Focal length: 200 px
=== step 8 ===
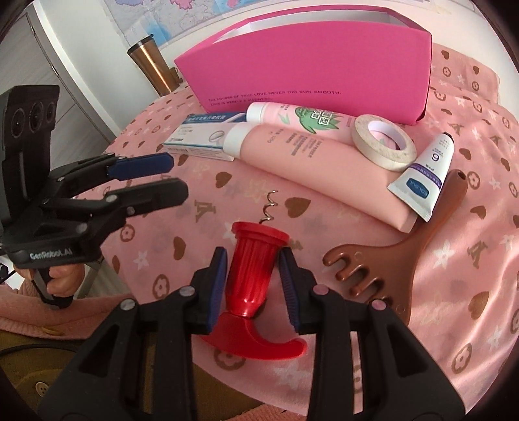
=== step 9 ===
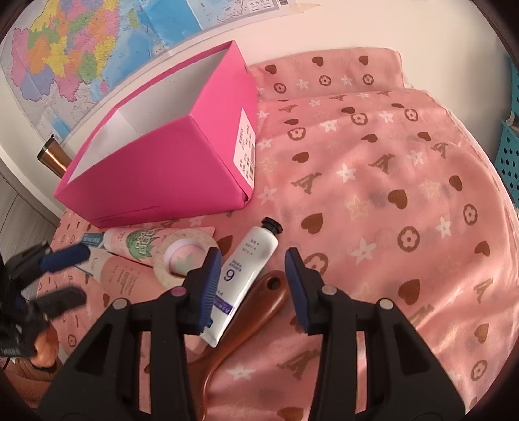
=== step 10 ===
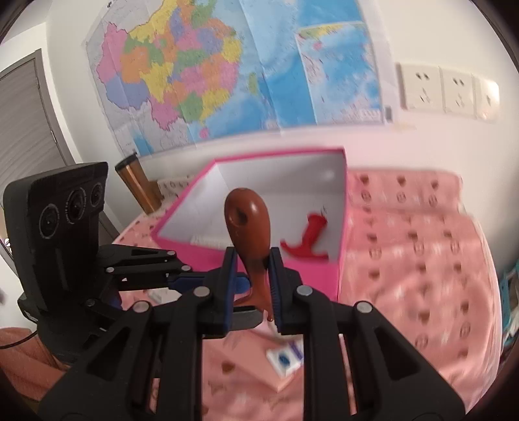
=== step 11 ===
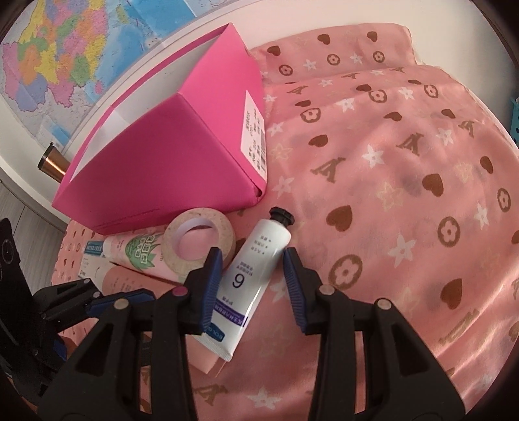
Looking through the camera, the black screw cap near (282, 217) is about 125 mm away.
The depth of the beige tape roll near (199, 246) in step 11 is 149 mm.
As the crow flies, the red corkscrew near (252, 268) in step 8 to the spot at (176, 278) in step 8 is 75 mm.
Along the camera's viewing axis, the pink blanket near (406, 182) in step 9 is 136 mm out.
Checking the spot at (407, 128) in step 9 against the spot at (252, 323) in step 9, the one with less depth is the spot at (252, 323) in step 9.
